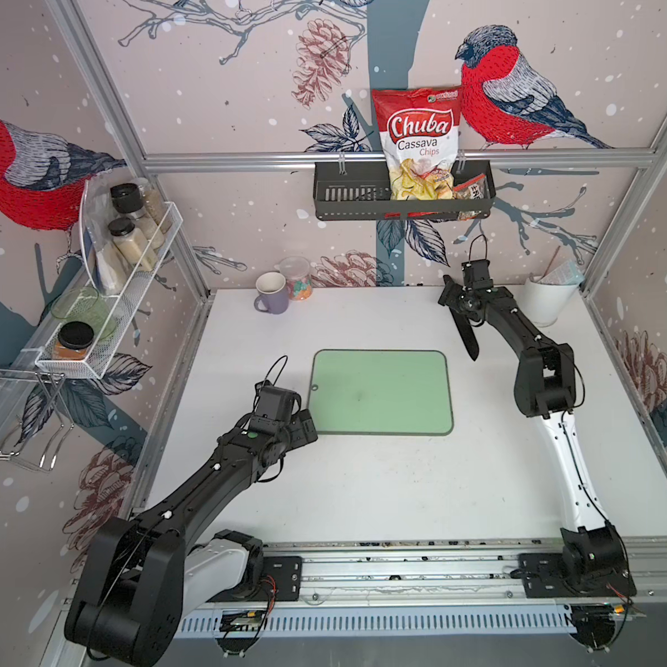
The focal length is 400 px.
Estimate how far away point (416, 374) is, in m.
1.025
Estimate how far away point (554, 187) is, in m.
1.054
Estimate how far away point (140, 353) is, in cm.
97.6
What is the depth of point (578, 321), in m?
1.148
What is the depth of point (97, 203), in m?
0.709
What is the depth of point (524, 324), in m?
0.796
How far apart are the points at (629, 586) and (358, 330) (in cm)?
78.8
